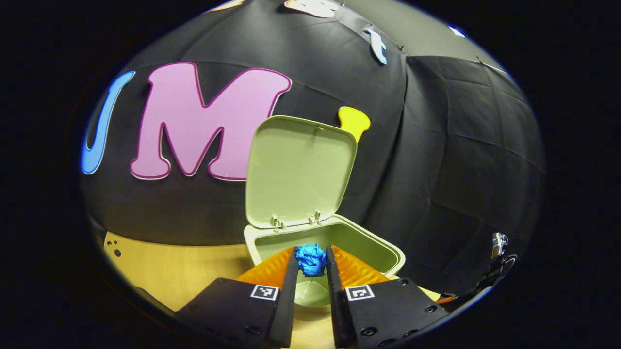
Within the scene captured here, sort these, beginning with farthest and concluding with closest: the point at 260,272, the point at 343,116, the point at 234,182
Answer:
the point at 343,116 > the point at 234,182 > the point at 260,272

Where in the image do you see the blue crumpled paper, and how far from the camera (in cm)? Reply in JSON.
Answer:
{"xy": [311, 258], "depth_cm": 12.1}

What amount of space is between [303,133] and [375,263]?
0.29 metres

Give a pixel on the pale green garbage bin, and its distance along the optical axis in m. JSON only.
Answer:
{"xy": [383, 252], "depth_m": 0.222}

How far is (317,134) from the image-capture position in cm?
23.6

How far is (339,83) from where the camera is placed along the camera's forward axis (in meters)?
0.39

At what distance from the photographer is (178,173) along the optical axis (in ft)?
0.85

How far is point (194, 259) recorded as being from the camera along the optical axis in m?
0.34

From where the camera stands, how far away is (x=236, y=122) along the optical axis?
0.29 m

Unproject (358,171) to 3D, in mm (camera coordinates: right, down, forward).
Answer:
(180, -34, 575)

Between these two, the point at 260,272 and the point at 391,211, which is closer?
the point at 260,272

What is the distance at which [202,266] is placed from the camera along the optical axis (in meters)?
0.32

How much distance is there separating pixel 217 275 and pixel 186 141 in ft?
1.40

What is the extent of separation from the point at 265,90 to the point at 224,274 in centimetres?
58.3

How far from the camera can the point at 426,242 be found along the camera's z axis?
0.53 meters

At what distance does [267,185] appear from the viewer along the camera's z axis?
0.749 ft

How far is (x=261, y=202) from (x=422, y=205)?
670 millimetres

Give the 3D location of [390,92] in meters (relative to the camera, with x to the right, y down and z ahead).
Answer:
(0.360, -0.444, 0.534)

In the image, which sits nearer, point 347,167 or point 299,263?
point 299,263
